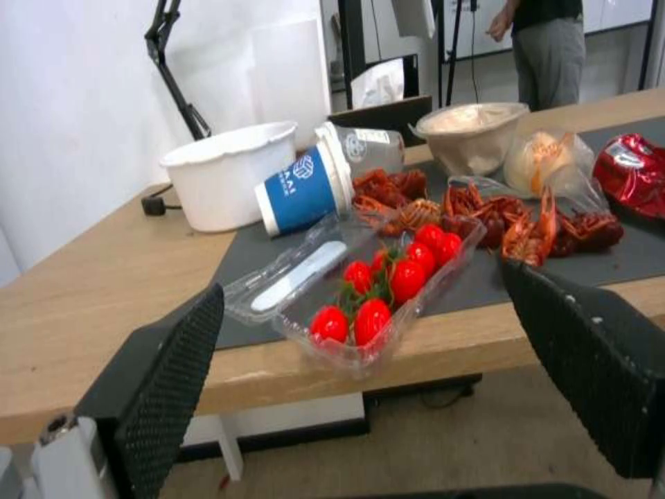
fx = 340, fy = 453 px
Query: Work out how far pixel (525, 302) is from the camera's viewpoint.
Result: ~10.6 centimetres
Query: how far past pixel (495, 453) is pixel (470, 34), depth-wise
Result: ~132.2 centimetres
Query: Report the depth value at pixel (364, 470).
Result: ~103.8 centimetres
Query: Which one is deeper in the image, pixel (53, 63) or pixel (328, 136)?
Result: pixel (53, 63)
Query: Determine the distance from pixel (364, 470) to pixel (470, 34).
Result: ~227.9 centimetres
